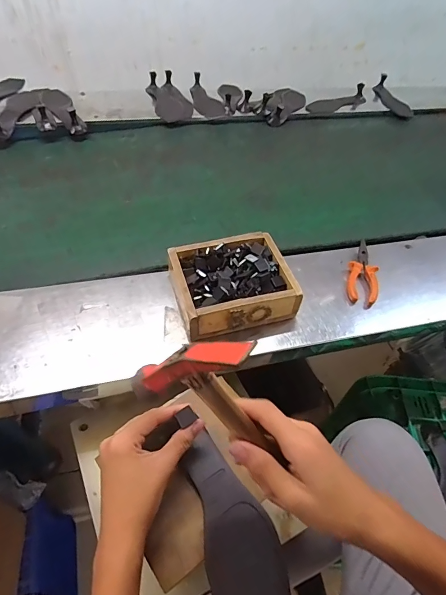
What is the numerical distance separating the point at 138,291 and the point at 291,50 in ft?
5.932

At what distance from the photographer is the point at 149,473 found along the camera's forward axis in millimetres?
340

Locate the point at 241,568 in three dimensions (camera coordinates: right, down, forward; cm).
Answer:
(1.8, 26.7, 35.4)

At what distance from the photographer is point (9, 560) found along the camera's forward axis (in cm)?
69.8

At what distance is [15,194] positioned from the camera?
80.0 cm

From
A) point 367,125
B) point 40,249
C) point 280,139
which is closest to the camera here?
point 40,249

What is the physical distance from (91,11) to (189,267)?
1620 millimetres

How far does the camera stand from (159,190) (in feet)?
2.589

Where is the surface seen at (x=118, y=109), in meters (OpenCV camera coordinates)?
(-0.293, -0.527, 1.007)

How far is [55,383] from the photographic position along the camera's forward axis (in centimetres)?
48.9

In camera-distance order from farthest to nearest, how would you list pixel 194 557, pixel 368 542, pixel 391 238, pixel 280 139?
1. pixel 280 139
2. pixel 391 238
3. pixel 194 557
4. pixel 368 542

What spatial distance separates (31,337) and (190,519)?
0.344m

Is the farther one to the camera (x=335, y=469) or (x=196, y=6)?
(x=196, y=6)

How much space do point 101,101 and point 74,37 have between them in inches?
33.96

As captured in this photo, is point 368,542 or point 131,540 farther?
point 131,540

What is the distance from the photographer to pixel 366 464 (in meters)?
0.551

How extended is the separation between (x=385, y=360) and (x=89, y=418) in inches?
49.88

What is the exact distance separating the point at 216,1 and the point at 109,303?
1.716 meters

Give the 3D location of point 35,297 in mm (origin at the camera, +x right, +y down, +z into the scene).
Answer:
(-301, 0, 577)

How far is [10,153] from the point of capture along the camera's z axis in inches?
35.87

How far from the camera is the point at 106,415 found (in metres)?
0.585

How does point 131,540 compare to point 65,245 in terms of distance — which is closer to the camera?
point 131,540

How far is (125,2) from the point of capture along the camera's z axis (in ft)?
5.113
